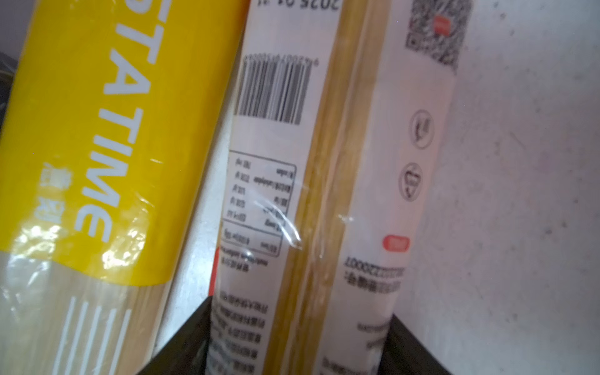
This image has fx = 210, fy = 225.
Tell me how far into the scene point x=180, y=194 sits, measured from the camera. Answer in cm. Roughly 8.7 centimetres.
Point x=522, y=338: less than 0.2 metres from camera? yep
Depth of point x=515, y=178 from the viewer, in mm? 83 millimetres from the camera.
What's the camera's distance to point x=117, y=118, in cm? Its depth is about 7.7 centimetres.
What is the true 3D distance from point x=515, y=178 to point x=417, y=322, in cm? Just about 6.8 centimetres.
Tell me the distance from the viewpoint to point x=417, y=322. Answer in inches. About 3.6 inches.
